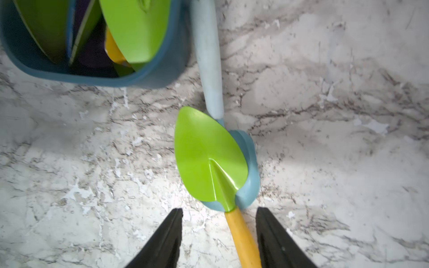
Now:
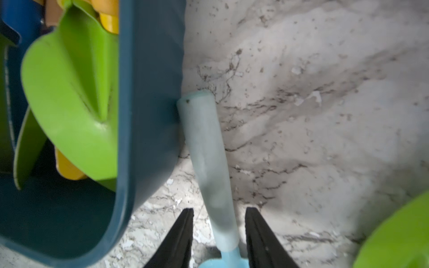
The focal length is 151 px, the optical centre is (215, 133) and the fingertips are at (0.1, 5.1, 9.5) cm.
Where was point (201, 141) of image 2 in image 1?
[205, 30]
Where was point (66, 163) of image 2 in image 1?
[112, 43]
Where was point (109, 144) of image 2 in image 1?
[146, 30]
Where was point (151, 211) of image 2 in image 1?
[160, 110]
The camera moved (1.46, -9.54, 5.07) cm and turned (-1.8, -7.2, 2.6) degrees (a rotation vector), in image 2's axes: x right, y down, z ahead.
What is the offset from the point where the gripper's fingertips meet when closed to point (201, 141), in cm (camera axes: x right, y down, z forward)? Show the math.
Match in image 1: (205, 30)
Lens distortion: small, but non-square pixels can throw off triangulation
Estimated depth ~ 9.1 cm
Right of the camera = (x - centre x) * depth / focal length = (201 - 215) * 9.1 / 151 = -0.8 cm
Down from the camera = (y - centre y) * depth / focal length = (141 - 133) * 9.1 / 151 = 0.5 cm
Offset = (right, down, depth) - fingertips = (-0.8, 0.5, 9.1) - (0.1, 5.1, 9.5) = (-0.9, -4.6, -0.4) cm
Is that point where the fingertips would close? no
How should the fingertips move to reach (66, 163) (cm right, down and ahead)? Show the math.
Match in image 1: (112, 43)
Lens distortion: small, but non-square pixels can throw off triangulation
Estimated depth ~ 9.6 cm
Right of the camera ~ -9.6 cm
Down from the camera ~ 1.8 cm
Offset = (right, down, depth) - fingertips = (-9.6, 1.8, 9.6) - (0.1, 5.1, 9.5) = (-9.7, -3.3, 0.1) cm
Is that point where the fingertips would close? no
